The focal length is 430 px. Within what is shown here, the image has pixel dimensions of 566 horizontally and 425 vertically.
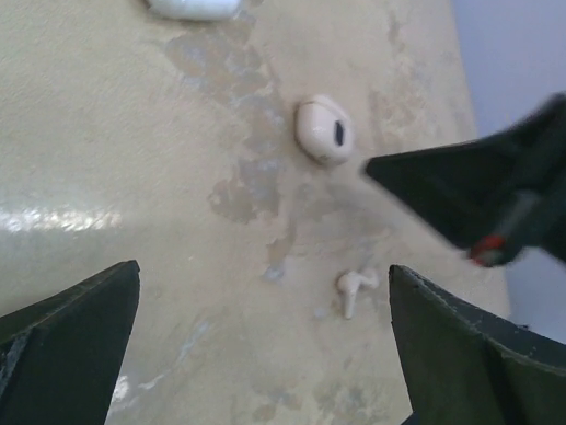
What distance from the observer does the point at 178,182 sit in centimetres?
21.5

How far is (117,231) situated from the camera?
0.19 m

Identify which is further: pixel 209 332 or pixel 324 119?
pixel 324 119

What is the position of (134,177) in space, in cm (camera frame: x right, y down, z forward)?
(-6.9, -1.6, 19.6)

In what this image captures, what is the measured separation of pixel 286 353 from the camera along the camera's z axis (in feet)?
0.84

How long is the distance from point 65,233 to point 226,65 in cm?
14.2

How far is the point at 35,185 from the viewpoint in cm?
16.2

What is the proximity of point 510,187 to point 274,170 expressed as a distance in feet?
0.45

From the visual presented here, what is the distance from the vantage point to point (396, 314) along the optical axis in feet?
0.44

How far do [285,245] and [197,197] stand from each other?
73 millimetres

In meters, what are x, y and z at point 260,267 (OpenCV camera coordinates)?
(-0.013, 0.032, 0.251)

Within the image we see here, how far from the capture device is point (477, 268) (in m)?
0.58

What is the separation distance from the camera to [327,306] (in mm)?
296

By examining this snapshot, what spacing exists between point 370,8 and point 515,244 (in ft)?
1.07

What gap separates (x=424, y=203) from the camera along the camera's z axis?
26.2 cm

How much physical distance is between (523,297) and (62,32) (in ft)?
2.48

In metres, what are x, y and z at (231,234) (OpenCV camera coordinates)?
(-0.029, 0.012, 0.238)

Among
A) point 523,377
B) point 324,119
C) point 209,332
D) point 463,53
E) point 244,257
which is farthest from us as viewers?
point 463,53

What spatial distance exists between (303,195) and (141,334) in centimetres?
14.8

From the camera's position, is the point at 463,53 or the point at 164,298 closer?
the point at 164,298

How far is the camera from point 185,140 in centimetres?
22.3

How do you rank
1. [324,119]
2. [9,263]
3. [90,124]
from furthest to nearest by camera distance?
[324,119]
[90,124]
[9,263]

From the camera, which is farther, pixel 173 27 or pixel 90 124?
pixel 173 27
